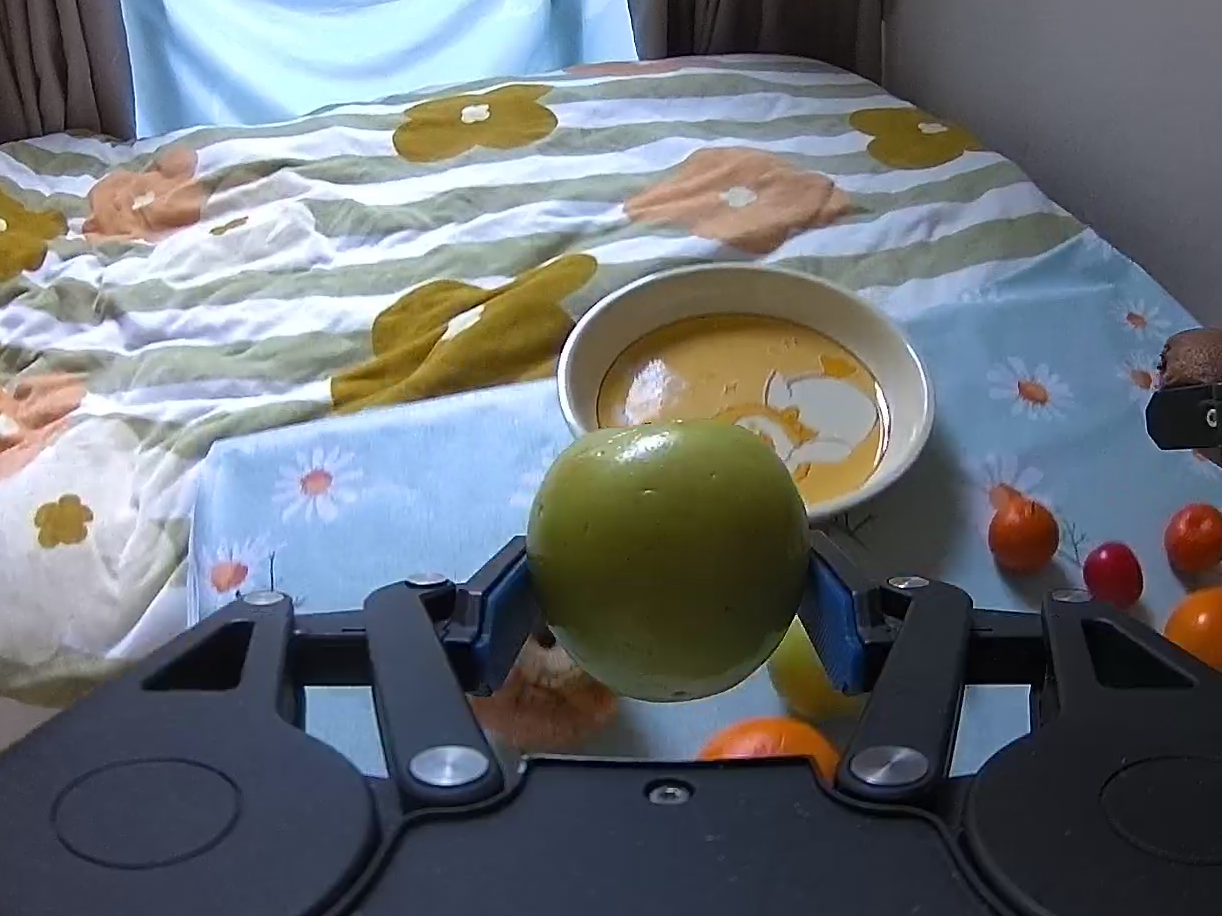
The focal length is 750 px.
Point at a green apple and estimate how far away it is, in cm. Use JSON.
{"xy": [667, 539], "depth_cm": 12.0}
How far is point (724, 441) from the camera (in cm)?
13.0
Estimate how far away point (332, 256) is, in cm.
89.1
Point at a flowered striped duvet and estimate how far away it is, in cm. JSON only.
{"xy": [94, 309], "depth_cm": 80.7}
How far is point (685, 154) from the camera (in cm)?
107.0
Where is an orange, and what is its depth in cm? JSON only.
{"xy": [1217, 625], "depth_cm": 25.8}
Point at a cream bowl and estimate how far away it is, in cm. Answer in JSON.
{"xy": [656, 300], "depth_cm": 46.2}
